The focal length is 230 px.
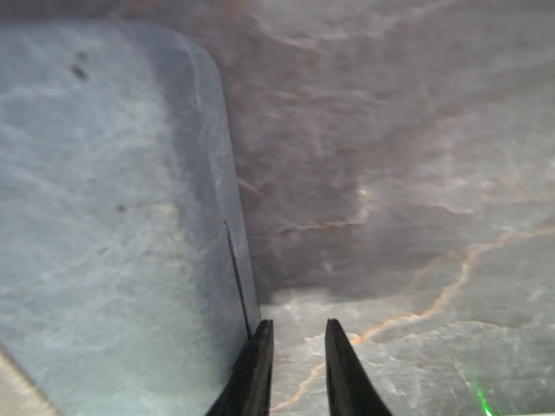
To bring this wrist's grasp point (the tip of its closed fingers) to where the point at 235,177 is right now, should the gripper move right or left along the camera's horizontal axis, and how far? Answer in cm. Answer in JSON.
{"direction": "left", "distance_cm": 2.3}

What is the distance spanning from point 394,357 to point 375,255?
0.221ft

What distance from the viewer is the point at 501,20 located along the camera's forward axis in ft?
0.19

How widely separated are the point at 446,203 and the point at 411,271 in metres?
0.03

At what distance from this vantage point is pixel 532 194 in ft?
0.26

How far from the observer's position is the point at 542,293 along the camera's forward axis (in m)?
0.10

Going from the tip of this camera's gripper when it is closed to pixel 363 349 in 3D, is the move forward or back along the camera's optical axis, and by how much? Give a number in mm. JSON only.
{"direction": "forward", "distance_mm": 26}

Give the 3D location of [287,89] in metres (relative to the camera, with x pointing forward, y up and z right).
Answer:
(0.072, 0.034, 0.003)

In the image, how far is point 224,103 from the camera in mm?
74

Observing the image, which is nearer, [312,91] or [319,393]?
[312,91]

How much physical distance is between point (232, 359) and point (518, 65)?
0.13 m

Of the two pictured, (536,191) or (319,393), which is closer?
(536,191)

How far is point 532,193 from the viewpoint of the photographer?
8.0 cm

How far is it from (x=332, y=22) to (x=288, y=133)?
1.23 inches

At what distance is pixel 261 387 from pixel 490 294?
4.28 inches

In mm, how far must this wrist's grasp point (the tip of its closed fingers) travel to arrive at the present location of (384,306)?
45

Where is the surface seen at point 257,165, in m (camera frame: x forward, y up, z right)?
(0.083, 0.014, -0.007)

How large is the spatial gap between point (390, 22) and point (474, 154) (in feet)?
0.17

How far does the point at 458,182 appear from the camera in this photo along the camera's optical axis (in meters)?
0.08

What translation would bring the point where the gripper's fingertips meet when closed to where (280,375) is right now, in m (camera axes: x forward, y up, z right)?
(0.038, -0.040, -0.007)

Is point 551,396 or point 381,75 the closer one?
point 381,75

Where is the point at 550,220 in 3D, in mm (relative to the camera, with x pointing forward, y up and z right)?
(84, -5, 109)

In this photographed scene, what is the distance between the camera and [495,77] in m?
0.07

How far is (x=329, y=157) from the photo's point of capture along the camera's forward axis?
0.08m

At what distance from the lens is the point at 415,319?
11.1cm
